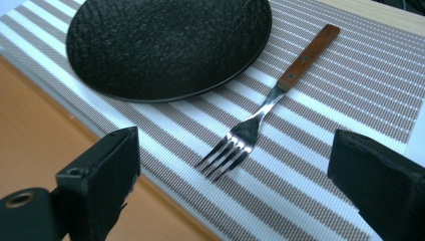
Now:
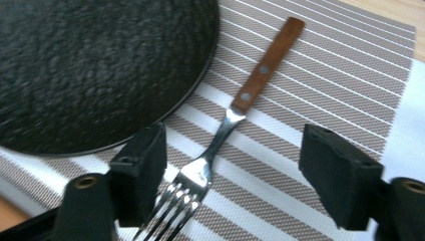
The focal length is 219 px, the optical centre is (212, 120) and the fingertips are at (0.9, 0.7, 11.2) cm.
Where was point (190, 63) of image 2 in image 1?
[247, 49]
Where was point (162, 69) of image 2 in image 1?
[223, 53]
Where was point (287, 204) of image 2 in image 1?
[323, 164]
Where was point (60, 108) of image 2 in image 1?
[141, 74]
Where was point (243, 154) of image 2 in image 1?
[285, 122]
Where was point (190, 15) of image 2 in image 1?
[247, 17]
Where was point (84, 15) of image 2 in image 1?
[163, 15]
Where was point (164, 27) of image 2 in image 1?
[225, 25]
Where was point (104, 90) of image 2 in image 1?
[175, 65]
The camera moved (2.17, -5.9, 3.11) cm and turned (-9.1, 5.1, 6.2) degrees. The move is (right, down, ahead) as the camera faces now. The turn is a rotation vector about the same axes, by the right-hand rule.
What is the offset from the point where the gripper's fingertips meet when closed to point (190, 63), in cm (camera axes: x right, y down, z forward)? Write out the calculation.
In image 1: (247, 49)
Lens distortion: small
Without the rotation = (247, 49) rotated by (9.1, -5.1, -6.2) degrees = (219, 6)
Disparity in y = 6 - 63 = -57 px
Pixels from centre = 6 - 120 = -114 px
Depth = (focal length × move down - pixels from centre × move ahead) / disparity = (219 × (-5.9) - (-114) × 3.11) / (-57) = (-1292.1 - (-354.54)) / (-57) = -937.56 / (-57) = 16.4 cm
Right of the camera = (x - centre x) × depth / focal length = (190 - 212) × 16.4 / 219 = -1.6 cm
Down from the camera = (y - centre y) × depth / focal length = (63 - 120) × 16.4 / 219 = -4.3 cm
From the fingertips = (right, down, depth) - fingertips = (-1.6, -4.3, 16.4) - (0.9, 0.7, 11.2) = (-2.5, -5.0, 5.2) cm
Between the fingers? no
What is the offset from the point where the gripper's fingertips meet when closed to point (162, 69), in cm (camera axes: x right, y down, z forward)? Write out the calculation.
In image 1: (223, 53)
Lens distortion: small
Without the rotation = (223, 53) rotated by (9.1, -5.1, -6.2) degrees = (194, 13)
Disparity in y = 13 - 69 = -56 px
Pixels from centre = 13 - 120 = -107 px
Depth = (focal length × move down - pixels from centre × move ahead) / disparity = (219 × (-5.9) - (-107) × 3.11) / (-56) = (-1292.1 - (-332.77)) / (-56) = -959.33 / (-56) = 17.1 cm
Right of the camera = (x - centre x) × depth / focal length = (162 - 212) × 17.1 / 219 = -3.9 cm
Down from the camera = (y - centre y) × depth / focal length = (69 - 120) × 17.1 / 219 = -4.0 cm
From the fingertips = (right, down, depth) - fingertips = (-3.9, -4.0, 17.1) - (0.9, 0.7, 11.2) = (-4.8, -4.7, 5.9) cm
Between the fingers? no
